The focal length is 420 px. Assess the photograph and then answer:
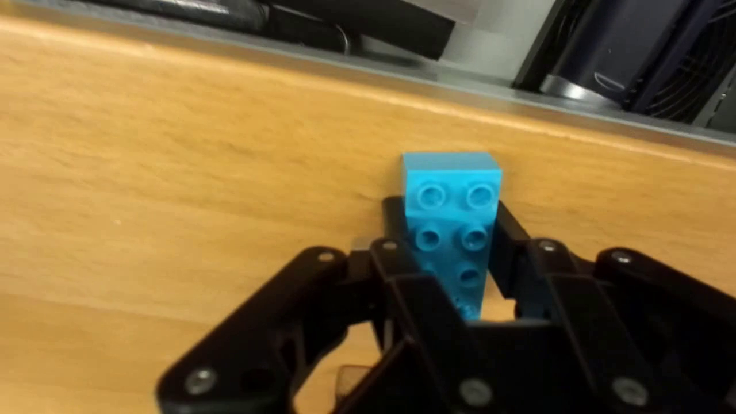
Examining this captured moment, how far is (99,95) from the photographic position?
0.15 meters

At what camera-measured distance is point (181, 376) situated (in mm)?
77

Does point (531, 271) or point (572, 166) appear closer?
point (531, 271)

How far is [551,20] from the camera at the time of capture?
278 mm

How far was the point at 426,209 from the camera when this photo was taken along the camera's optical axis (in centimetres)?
14.8

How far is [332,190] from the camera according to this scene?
0.17 meters

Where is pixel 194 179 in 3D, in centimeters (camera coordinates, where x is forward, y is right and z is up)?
(16.3, -6.8, 1.1)

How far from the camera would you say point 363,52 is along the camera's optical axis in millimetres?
285

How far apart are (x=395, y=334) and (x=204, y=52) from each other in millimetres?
115

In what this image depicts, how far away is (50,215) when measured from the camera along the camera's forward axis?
6.71 inches

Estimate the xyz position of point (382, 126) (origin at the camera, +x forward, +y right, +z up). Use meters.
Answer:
(0.154, 0.004, 0.030)

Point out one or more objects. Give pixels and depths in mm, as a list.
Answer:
- blue lego brick (452, 215): 152 mm

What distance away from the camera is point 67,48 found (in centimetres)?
14.1

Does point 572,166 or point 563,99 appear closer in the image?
point 572,166

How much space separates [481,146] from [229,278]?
120 mm

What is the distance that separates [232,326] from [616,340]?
77 mm

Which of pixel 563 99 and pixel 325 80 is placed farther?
pixel 563 99

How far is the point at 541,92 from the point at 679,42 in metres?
0.09
